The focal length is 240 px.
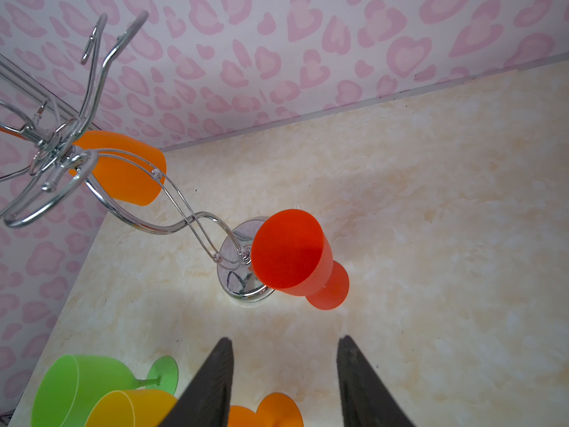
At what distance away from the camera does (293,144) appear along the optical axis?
1.777ft

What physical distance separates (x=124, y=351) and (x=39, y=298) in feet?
1.27

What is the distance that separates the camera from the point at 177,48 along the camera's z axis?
0.50 m

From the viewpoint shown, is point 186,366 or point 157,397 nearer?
point 157,397

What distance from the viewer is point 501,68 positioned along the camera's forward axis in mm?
437

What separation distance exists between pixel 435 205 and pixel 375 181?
99 mm

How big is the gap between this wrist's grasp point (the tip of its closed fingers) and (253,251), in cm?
17.4

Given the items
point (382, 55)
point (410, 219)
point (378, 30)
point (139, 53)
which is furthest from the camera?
point (139, 53)

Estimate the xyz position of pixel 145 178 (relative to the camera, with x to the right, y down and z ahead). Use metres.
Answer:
(-0.181, -0.042, 0.311)

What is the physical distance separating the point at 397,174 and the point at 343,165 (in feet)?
0.32

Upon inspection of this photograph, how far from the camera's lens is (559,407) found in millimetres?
241

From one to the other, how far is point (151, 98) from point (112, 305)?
1.628ft

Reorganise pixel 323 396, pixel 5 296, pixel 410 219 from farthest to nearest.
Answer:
pixel 5 296
pixel 410 219
pixel 323 396

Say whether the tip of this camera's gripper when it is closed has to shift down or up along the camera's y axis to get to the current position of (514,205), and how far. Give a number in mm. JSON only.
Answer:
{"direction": "up", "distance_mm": 62}

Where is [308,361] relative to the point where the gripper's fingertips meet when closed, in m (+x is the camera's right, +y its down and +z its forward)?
(0.037, 0.150, 0.252)

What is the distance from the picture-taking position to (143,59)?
21.12 inches

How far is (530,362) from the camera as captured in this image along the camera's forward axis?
26.1 centimetres

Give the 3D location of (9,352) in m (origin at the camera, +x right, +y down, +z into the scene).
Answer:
(-0.698, 0.329, 0.596)

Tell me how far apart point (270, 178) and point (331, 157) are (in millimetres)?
139

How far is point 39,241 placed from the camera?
0.66 metres

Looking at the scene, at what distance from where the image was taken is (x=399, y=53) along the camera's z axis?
0.44 metres

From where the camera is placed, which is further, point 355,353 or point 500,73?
point 500,73

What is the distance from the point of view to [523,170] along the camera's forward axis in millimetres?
342

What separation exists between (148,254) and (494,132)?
0.73 m

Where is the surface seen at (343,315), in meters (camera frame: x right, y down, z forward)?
(0.087, 0.142, 0.354)

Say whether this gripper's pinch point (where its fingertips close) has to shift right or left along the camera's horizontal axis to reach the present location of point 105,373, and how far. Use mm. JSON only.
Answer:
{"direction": "left", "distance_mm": 241}

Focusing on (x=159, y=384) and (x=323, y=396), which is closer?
(x=323, y=396)
